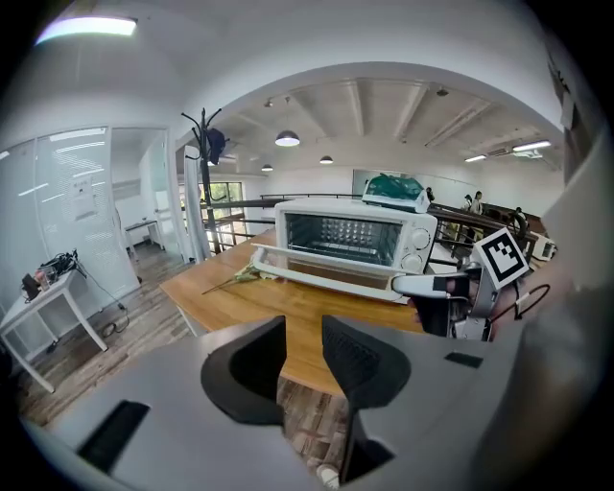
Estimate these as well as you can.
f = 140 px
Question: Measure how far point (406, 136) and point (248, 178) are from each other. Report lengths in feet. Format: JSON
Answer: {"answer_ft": 22.5}

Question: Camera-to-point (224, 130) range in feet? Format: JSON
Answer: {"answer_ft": 10.9}

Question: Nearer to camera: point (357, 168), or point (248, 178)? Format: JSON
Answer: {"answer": "point (357, 168)"}

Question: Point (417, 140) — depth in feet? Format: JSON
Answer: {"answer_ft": 12.4}

